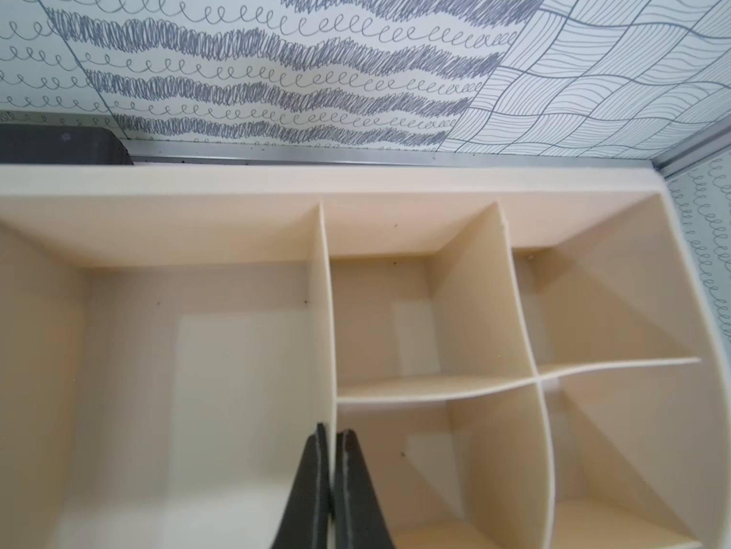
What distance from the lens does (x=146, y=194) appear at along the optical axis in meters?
0.09

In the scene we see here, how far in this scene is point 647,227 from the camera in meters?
0.14

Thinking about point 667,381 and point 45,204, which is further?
point 667,381

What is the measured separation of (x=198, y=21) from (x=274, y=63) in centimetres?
7.2

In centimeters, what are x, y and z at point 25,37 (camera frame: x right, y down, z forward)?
(-29.5, -19.2, 24.5)

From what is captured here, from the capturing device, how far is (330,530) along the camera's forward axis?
0.08 m

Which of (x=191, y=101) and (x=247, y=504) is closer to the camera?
(x=247, y=504)

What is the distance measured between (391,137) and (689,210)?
19.68 inches

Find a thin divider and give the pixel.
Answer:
(320, 313)

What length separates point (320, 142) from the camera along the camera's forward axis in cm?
42.5

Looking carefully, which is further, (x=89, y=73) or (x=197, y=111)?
(x=197, y=111)

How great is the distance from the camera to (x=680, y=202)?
1.902ft

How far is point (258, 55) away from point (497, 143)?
34.2 centimetres

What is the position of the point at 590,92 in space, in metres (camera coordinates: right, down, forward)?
(0.263, -0.202, 0.411)

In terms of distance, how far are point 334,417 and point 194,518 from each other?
9.0 centimetres

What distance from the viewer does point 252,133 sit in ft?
1.29

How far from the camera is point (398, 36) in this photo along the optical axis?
0.990ft

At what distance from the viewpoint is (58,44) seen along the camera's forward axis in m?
0.26
